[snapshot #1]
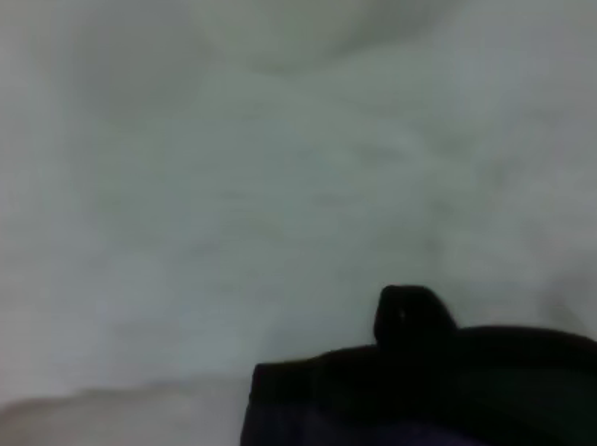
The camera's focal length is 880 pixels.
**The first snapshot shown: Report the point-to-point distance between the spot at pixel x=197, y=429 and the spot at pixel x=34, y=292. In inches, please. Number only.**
2.1

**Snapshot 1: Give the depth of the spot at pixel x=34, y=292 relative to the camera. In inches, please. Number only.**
8.6

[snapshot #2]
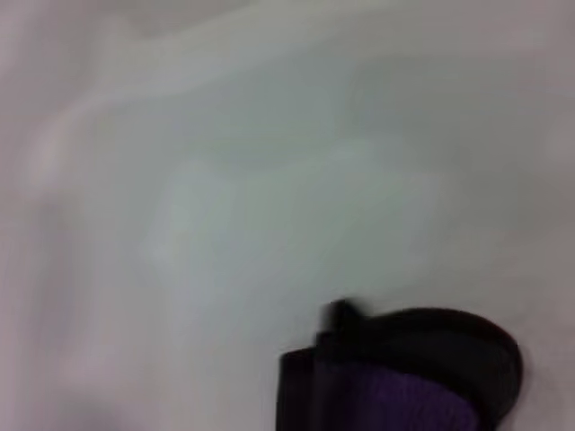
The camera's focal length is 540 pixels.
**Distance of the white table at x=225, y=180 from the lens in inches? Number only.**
10.1

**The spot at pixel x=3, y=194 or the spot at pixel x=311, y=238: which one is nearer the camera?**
spot at pixel x=311, y=238

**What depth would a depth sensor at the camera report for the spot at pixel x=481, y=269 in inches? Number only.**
8.3

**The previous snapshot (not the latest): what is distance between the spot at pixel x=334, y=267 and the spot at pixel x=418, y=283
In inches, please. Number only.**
0.8

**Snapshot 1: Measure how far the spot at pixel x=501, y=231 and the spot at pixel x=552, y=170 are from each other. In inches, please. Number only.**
0.8

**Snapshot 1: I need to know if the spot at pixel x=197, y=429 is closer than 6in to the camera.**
No

